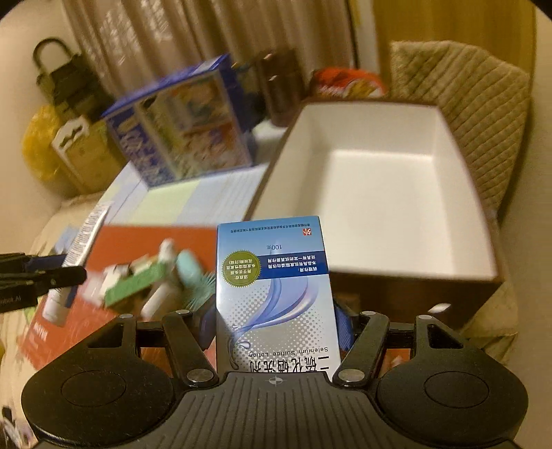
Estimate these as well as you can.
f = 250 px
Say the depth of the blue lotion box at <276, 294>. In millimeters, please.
121 mm, roughly.
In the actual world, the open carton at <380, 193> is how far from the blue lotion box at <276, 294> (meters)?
~0.33 m
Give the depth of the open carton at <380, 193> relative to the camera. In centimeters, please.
Around 39 cm.
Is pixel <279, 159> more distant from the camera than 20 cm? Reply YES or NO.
YES.
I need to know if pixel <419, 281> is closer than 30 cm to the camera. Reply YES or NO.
YES.
